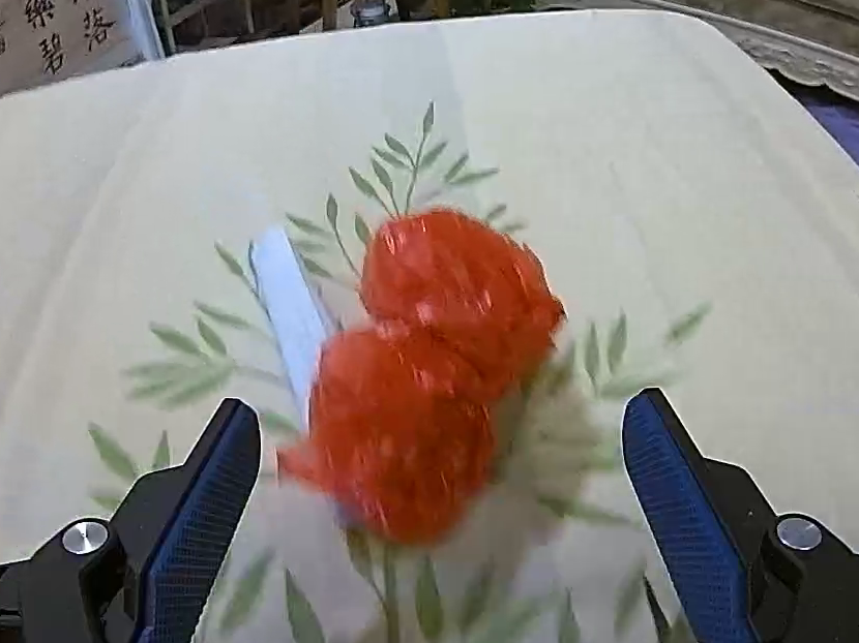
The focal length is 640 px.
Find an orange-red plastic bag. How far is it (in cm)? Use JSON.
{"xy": [445, 274], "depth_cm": 14.0}
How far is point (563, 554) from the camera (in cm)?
13.3
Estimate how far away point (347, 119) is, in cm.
27.2
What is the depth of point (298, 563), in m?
0.133
